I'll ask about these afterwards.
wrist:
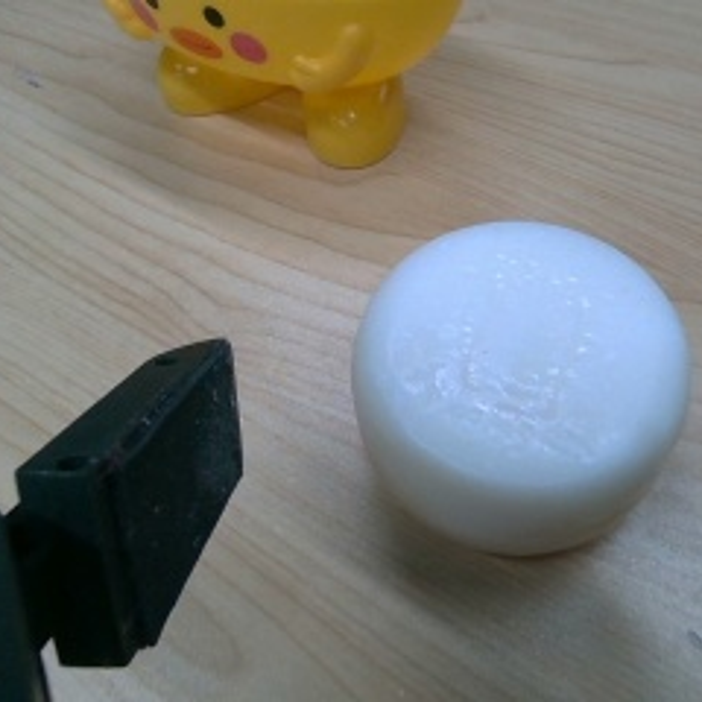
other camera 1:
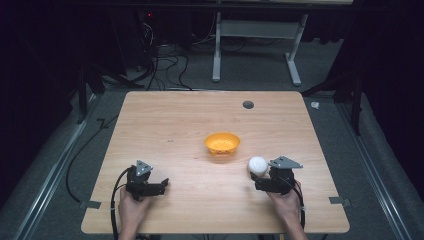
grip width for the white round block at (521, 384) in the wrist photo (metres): 0.06
